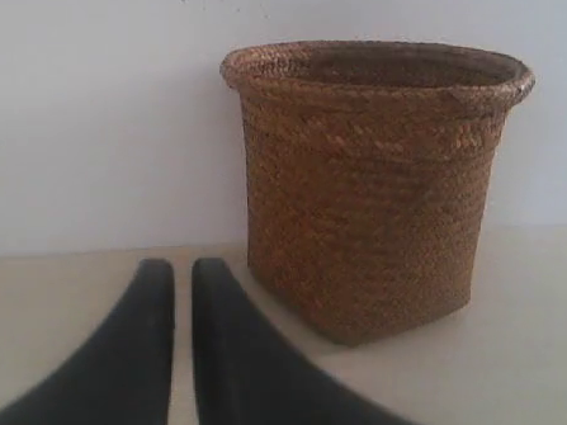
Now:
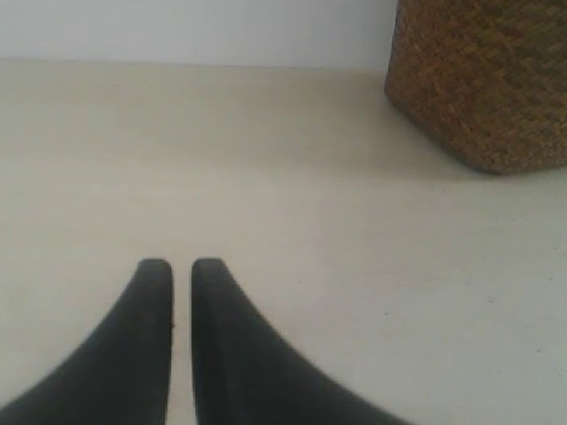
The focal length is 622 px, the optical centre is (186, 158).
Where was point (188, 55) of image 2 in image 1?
[60, 245]
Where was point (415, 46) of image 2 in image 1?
[265, 230]
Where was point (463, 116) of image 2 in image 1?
[315, 293]
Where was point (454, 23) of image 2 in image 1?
[293, 212]
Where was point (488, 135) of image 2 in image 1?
[339, 309]
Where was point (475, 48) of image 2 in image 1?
[313, 234]
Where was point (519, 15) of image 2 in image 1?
[343, 206]
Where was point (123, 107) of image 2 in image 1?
out of view
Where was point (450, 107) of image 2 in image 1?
[303, 285]
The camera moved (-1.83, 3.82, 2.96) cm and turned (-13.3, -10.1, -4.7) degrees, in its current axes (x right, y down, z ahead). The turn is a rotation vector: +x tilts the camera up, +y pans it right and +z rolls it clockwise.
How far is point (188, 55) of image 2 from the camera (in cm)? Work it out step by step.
Match in image 1: (60, 245)
Lens distortion: small
With the camera's turn undone = (60, 245) rotated by (13.3, 10.1, 4.7) degrees = (171, 93)
Disparity in y = 93 − 55 = 38 px
Pixels from centre = 93 − 158 = -65 px
Depth = (focal length × move down − pixels from centre × move ahead) ÷ disparity = (622 × 3.82 − (-65) × 2.96) ÷ 38 = (2376.04 − (-192.4)) ÷ 38 = 2568.44 ÷ 38 = 67.6 cm
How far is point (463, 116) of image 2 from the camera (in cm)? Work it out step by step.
Match in image 1: (315, 293)
Lens distortion: small
With the camera's turn undone = (315, 293) rotated by (13.3, 10.1, 4.7) degrees = (424, 164)
Disparity in y = 164 − 116 = 48 px
Pixels from centre = 164 − 158 = 6 px
Depth = (focal length × move down − pixels from centre × move ahead) ÷ disparity = (622 × 3.82 − 6 × 2.96) ÷ 48 = (2376.04 − 17.76) ÷ 48 = 2358.28 ÷ 48 = 49.1 cm
